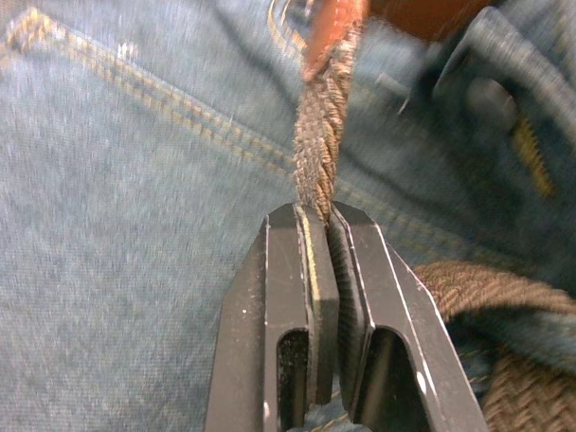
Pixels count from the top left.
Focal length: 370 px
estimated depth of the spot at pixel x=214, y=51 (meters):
0.157
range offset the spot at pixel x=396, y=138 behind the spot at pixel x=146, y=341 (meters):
0.025
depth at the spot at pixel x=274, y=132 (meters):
0.146
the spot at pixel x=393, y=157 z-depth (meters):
0.141
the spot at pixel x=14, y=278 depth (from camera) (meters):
0.123
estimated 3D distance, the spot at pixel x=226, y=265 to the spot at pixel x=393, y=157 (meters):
0.074
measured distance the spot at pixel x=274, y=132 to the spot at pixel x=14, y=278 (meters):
0.104
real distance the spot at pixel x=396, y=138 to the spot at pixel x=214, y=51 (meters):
0.085
